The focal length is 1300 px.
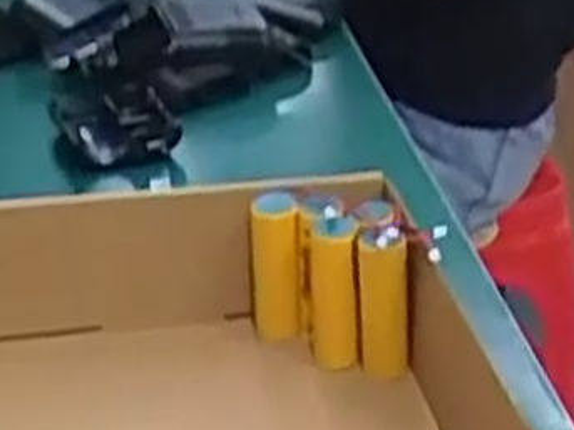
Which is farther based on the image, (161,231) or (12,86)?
(12,86)

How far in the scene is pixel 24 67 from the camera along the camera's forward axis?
0.96 m

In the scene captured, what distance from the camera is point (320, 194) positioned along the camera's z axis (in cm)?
61.8

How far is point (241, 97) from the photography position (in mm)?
909

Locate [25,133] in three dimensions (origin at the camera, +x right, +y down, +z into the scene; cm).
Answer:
(-17.7, -5.6, 89.9)

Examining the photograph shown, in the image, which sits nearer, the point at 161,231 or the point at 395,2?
the point at 161,231

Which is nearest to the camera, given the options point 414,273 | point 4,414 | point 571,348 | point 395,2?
point 414,273

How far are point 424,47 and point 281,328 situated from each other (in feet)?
1.88

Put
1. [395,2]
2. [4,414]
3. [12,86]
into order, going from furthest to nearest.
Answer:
[395,2], [12,86], [4,414]

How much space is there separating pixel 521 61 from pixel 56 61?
19.04 inches

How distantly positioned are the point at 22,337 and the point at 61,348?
0.064ft

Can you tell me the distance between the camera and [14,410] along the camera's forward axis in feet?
2.13

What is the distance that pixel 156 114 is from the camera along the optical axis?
855 millimetres

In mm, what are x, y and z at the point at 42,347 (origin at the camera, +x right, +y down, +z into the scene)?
(-118, 64, 637)

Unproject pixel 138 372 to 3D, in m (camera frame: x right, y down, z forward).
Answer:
(-0.074, 0.078, 0.652)

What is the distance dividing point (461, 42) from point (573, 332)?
491 mm

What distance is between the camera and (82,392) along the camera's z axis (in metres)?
0.65

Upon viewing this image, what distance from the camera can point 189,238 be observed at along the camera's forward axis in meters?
0.62

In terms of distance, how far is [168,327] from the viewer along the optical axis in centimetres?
64.2

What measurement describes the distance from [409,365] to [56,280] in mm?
171

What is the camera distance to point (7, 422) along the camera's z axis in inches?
25.54

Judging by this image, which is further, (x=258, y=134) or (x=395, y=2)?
(x=395, y=2)

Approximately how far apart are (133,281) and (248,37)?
357 millimetres
